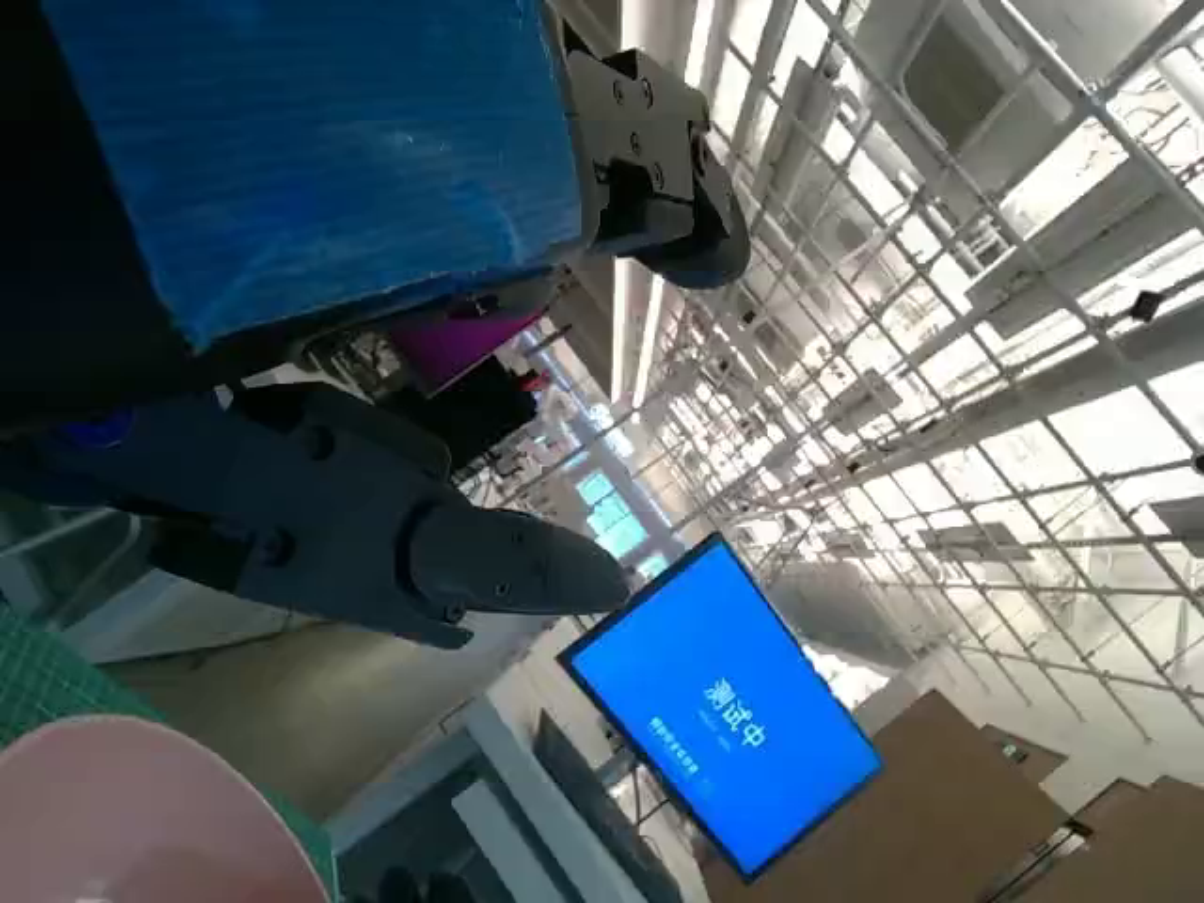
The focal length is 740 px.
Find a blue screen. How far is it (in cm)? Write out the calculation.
Position in the image: (725, 723)
Opposite edges: (651, 770), (802, 649)
Apparent size = sqrt((802 - 651)**2 + (770 - 649)**2) = 193 px
Actual size ~ 30.8 cm
Distance from the camera = focal length * actual size / apparent size = 740 * 30.8 / 193 = 118.1 cm
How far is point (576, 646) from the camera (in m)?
1.12
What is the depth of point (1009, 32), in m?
2.40
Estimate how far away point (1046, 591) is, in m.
4.43
